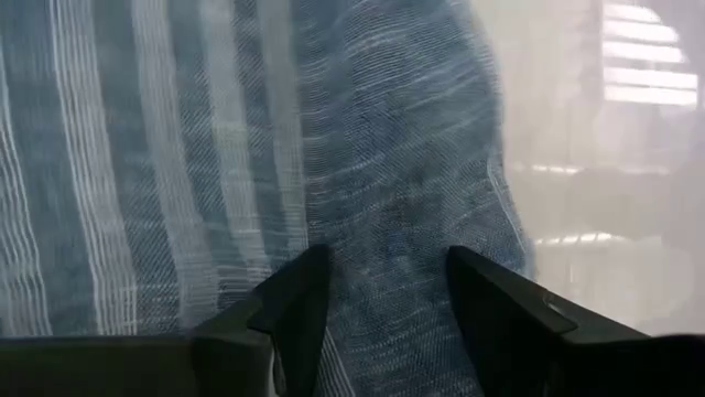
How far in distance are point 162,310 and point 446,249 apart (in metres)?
0.082

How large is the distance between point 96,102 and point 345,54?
73mm

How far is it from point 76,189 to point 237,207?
0.043 meters

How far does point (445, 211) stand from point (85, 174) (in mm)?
103

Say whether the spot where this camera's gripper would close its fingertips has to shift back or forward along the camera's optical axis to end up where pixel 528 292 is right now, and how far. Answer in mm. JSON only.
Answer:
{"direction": "back", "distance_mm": 37}

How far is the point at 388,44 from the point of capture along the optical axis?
11.2 cm

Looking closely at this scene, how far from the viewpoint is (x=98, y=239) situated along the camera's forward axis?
0.318 feet

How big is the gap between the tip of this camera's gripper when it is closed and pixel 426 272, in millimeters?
12

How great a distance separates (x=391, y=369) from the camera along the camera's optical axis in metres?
0.103

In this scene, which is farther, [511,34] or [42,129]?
[511,34]

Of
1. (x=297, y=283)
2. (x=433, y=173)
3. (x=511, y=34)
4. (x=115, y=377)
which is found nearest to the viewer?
(x=115, y=377)

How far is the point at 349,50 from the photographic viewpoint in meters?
0.110

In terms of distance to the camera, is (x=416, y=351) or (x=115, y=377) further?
(x=416, y=351)

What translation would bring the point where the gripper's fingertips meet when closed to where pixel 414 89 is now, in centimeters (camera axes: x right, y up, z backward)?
(0.8, 5.4, -0.1)

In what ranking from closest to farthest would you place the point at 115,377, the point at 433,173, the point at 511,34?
1. the point at 115,377
2. the point at 433,173
3. the point at 511,34

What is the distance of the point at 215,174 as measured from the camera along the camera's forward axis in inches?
4.19

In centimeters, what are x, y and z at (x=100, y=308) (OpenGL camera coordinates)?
(-6.9, -2.9, -9.5)

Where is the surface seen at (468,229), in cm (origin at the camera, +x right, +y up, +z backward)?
(3.4, -0.8, -10.7)

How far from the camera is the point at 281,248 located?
0.108m

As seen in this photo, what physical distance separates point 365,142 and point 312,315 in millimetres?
53

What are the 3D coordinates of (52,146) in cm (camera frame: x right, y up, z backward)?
(-8.3, 1.5, -9.6)

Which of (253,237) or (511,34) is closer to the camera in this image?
(253,237)

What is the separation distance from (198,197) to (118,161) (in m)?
0.024

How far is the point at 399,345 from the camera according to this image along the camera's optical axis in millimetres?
103

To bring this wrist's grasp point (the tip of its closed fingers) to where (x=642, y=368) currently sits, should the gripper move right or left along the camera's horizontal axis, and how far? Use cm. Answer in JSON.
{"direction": "right", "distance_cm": 2.4}

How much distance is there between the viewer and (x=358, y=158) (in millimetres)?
108

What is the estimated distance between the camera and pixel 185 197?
0.104 meters
